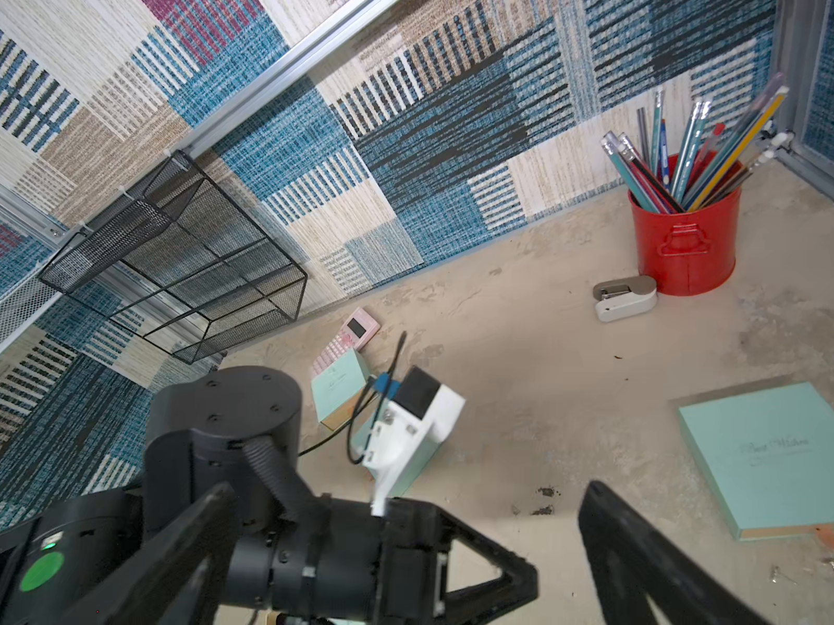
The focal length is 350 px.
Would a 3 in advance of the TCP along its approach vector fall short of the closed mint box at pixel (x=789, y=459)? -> yes
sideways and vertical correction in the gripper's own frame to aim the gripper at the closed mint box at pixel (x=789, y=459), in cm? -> right 28.6 cm, down 12.4 cm
